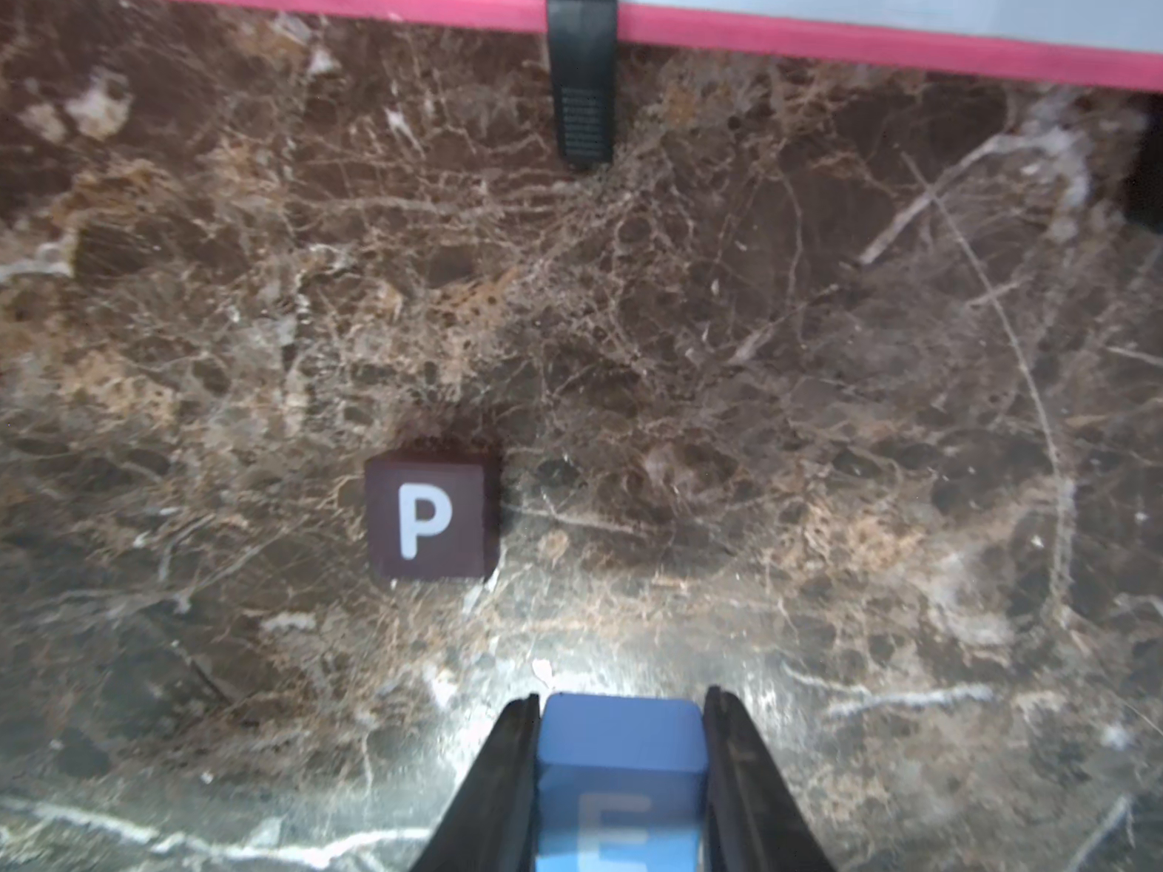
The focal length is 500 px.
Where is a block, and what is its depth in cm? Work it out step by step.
Pixel: (431, 497)
Edge pixels: (430, 455), (432, 579)
Span in the image = √((432 - 430)² + (579 - 455)²) = 124 px
Real span ≈ 3.0 cm
Depth = focal length · real span / span in the image = 500 · 3.0 / 124 = 12.1 cm
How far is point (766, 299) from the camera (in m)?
0.13
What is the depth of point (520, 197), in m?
0.12
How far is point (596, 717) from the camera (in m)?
0.09
